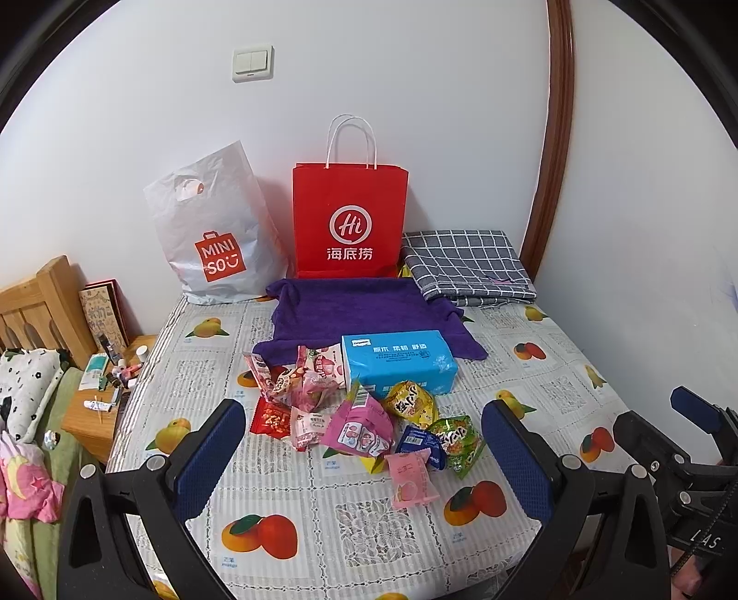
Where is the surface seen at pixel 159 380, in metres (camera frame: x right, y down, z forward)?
(-0.338, 0.098, 0.374)

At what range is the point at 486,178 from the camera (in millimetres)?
643

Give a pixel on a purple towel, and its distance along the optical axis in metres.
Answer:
[351, 312], 0.561 metres

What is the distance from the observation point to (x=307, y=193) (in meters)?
0.494

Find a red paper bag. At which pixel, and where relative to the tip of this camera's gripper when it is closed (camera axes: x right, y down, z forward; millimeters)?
[349, 222], offset (-27, -232, 414)

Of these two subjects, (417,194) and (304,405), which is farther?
(417,194)

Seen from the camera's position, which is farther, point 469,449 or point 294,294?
point 294,294

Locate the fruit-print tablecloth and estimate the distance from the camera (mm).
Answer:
(369, 522), 248 mm

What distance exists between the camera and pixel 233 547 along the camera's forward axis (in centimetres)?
20.2

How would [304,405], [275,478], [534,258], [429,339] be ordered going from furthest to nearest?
[534,258] → [429,339] → [304,405] → [275,478]

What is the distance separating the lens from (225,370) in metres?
0.412

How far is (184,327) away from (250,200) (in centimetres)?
27.8

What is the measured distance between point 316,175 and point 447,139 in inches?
13.73

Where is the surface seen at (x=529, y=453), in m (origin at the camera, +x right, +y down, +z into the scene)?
(0.052, 0.041, 0.070)

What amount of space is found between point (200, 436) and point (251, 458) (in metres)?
0.270

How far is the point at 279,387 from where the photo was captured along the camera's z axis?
1.102 ft

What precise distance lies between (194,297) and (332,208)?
1.168 ft

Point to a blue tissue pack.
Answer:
(399, 363)

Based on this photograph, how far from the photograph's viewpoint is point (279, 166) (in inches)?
21.51

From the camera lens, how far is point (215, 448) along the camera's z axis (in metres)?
0.079

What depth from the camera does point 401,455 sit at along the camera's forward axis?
0.294 metres
